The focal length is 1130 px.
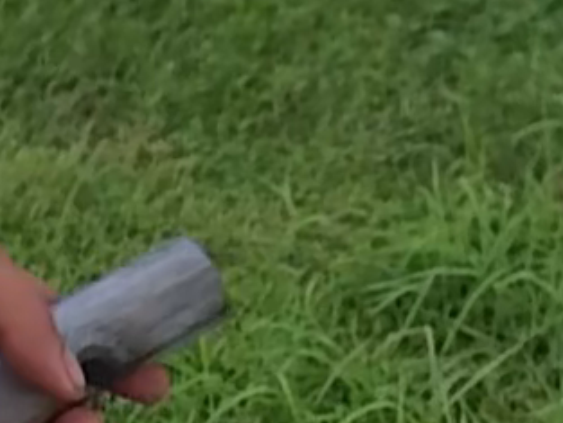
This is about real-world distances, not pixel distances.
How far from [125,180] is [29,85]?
0.375 m

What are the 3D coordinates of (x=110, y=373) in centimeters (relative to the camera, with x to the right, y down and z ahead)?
(-5.4, 5.1, 35.2)

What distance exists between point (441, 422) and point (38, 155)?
1.171m

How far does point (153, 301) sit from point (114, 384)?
30mm

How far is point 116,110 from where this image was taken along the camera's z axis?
109.89 inches

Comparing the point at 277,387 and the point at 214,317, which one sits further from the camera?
the point at 277,387

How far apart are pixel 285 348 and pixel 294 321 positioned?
0.222 meters

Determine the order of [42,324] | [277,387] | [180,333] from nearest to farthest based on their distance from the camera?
[42,324]
[180,333]
[277,387]

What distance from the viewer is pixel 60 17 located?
2453mm

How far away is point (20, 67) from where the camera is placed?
2408mm

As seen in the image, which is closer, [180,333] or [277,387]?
[180,333]

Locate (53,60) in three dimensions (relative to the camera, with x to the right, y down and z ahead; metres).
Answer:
(-0.506, -0.335, 2.505)

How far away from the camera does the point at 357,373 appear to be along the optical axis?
109.48 inches

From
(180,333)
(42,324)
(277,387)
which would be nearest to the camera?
(42,324)

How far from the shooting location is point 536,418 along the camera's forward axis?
8.990ft

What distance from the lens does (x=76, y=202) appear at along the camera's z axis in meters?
2.740

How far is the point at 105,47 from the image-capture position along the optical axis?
8.910ft

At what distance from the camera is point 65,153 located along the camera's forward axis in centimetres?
267.5

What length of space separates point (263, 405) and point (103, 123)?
2.590 ft

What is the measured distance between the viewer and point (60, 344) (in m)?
0.310

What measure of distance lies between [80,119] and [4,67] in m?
0.318

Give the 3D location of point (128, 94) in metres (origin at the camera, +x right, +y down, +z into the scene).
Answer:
(-0.380, -0.290, 2.809)
